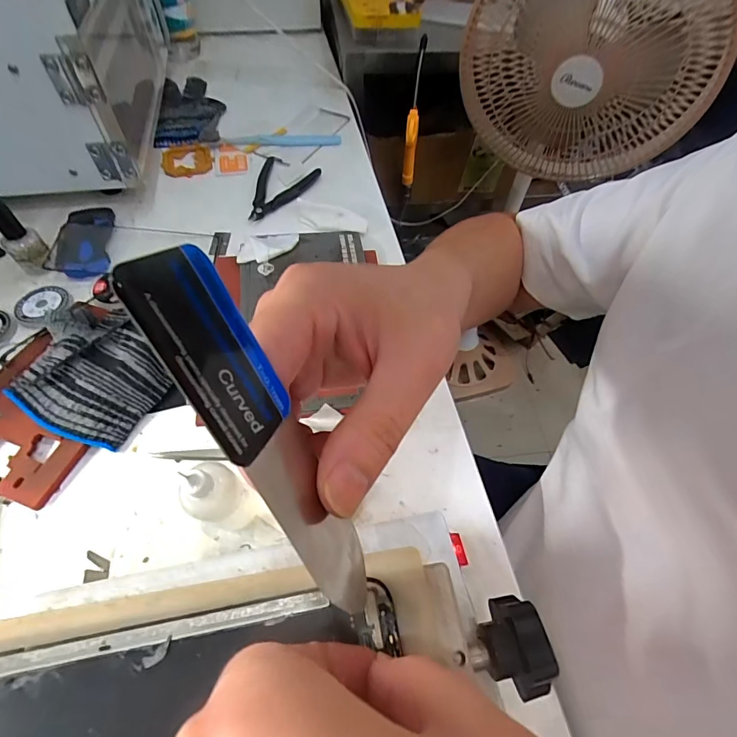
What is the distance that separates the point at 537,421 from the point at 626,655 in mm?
993

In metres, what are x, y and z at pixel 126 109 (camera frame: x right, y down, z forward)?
(-0.345, -0.371, 0.604)

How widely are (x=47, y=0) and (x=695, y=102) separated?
0.691 m

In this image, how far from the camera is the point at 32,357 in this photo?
0.354 m

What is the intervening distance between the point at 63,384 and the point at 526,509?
0.390 m

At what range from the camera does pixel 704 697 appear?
18.6 cm

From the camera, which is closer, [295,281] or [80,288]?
[295,281]

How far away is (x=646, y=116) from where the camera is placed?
1.835 feet

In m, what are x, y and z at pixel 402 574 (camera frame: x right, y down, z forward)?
(0.012, 0.075, 0.153)

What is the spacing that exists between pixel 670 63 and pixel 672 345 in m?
0.466

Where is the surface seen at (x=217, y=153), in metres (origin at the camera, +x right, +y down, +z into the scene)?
(-0.197, -0.280, 0.550)

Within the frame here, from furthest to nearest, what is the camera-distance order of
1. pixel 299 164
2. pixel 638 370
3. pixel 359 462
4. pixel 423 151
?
1. pixel 423 151
2. pixel 299 164
3. pixel 638 370
4. pixel 359 462

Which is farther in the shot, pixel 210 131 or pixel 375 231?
pixel 210 131

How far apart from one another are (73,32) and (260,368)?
0.426m

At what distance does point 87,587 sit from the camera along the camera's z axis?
0.688ft

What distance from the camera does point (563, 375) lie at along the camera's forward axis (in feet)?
4.017

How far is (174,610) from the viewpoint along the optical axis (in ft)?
0.469

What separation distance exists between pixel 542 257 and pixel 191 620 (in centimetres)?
31.8

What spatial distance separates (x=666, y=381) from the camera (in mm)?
245

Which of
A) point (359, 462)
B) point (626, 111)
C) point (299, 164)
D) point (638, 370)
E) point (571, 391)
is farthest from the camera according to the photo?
point (571, 391)

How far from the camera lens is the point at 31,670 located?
0.131 metres

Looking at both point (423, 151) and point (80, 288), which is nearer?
point (80, 288)

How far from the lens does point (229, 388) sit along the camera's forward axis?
0.109 meters
